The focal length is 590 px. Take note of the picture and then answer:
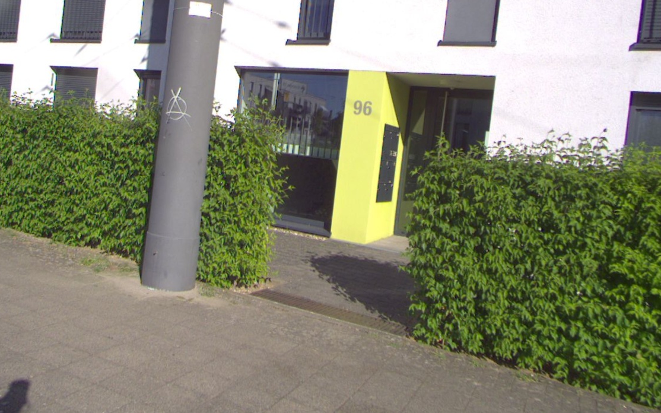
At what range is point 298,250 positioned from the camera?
7.78m

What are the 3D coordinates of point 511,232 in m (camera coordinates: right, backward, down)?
(1.31, -4.64, 0.18)

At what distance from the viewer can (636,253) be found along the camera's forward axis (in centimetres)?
429

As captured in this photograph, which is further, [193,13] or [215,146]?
[215,146]

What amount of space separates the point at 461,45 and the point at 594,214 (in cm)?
431

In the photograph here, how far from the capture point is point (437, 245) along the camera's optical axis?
490 cm

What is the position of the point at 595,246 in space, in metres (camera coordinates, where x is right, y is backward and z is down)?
(1.80, -4.42, 0.25)

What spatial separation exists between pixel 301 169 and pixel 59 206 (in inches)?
270

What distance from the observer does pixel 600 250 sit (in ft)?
14.5

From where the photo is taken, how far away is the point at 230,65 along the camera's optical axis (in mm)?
9578

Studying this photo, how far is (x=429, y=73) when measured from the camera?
8.34m

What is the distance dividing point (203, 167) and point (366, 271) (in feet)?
8.57

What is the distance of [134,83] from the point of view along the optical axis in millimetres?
10530

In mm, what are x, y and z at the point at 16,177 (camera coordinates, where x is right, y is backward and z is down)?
(-3854, -6718, -327)

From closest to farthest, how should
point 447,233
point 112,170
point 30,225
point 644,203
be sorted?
point 644,203 → point 447,233 → point 112,170 → point 30,225

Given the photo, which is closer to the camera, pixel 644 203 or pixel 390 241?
pixel 644 203

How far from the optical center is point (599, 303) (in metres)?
4.51

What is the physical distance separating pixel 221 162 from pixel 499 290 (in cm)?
274

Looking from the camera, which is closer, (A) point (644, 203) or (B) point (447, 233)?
(A) point (644, 203)

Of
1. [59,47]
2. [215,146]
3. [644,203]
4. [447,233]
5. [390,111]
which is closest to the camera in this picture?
[644,203]

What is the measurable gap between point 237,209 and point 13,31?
968cm

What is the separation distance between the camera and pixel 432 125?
31.7 feet

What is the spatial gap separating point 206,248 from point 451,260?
2.35m
